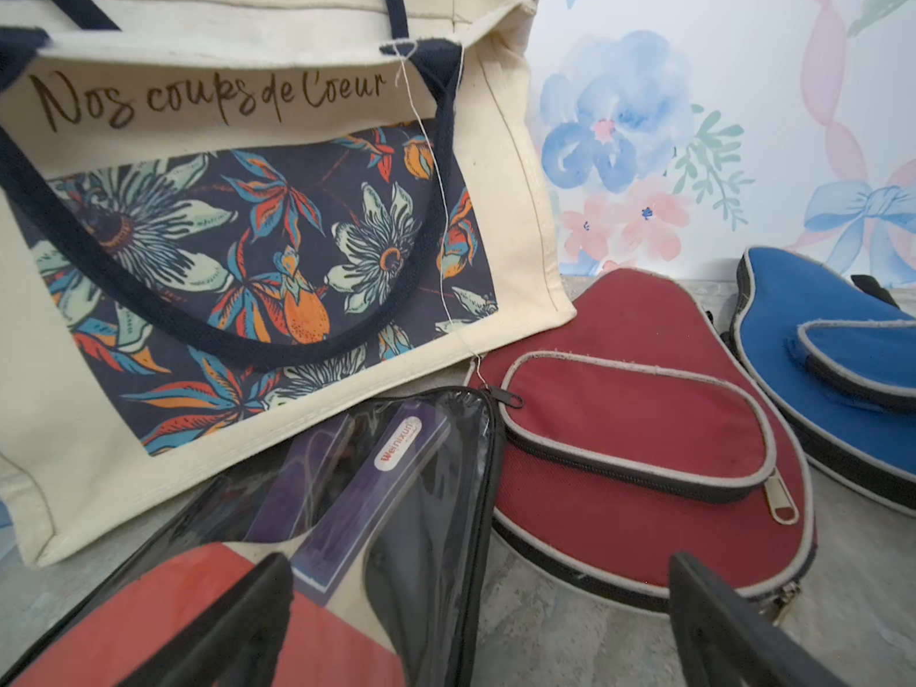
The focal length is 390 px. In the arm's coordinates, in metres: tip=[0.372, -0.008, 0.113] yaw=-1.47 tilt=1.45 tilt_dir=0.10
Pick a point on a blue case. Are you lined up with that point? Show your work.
Blue case: at (896, 377)
Where the gripper would land if it went straight down: (485, 684)
Offset right in the image ≈ 0.246 m
Offset up in the image ≈ 0.131 m
Image right, in the arm's axes = (cos(yaw), sin(yaw)) = (cos(-1.47), sin(-1.47)) = (0.101, -0.995)
Image up, in the arm's axes = (-sin(yaw), cos(yaw)) = (0.995, 0.101)
Move = offset right × image right + offset up × image up = 0.246 × (0.101, -0.995) + 0.131 × (0.995, 0.101) = (0.155, -0.232) m
Target = tip + move = (0.372, -0.008) + (0.155, -0.232) = (0.527, -0.240) m
Distance to move = √(0.155² + (-0.232)²) = 0.279 m
Lined up (within 0.02 m)? 0.279 ≥ 0.02, so no
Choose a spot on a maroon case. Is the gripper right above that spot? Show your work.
Maroon case: at (644, 449)
Where the gripper would land if it went straight down: (485, 684)
Offset right in the image ≈ 0.081 m
Offset up in the image ≈ 0.084 m
Image right, in the arm's axes = (cos(yaw), sin(yaw)) = (cos(-1.47), sin(-1.47)) = (0.101, -0.995)
Image up, in the arm's axes = (-sin(yaw), cos(yaw)) = (0.995, 0.101)
Move = offset right × image right + offset up × image up = 0.081 × (0.101, -0.995) + 0.084 × (0.995, 0.101) = (0.092, -0.072) m
Target = tip + move = (0.372, -0.008) + (0.092, -0.072) = (0.464, -0.080) m
Distance to move = √(0.092² + (-0.072)²) = 0.117 m
Lined up (within 0.02 m)? 0.117 ≥ 0.02, so no
